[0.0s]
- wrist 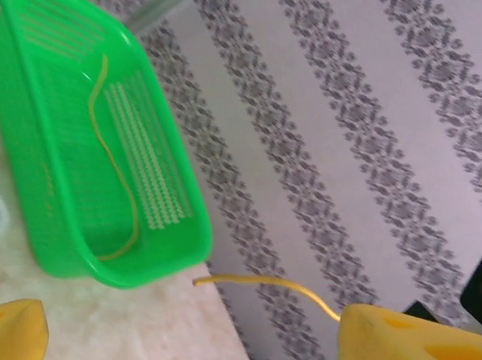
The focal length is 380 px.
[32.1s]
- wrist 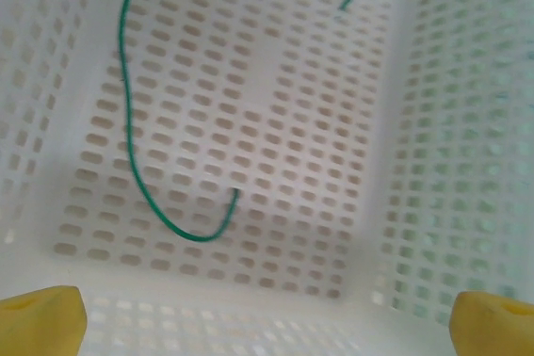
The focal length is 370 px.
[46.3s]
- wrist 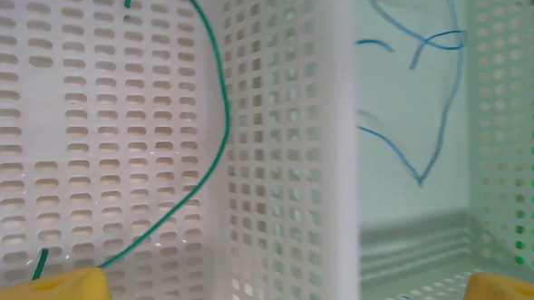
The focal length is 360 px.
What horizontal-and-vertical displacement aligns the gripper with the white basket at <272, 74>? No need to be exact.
You'd go 0.01 m to the left and 0.03 m up.

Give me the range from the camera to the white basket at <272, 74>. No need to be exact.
The depth is 0.19 m.

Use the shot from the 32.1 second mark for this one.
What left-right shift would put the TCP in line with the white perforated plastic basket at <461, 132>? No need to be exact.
About 0.11 m to the right, I think.

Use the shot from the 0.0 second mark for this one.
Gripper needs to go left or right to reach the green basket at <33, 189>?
I'd say left.

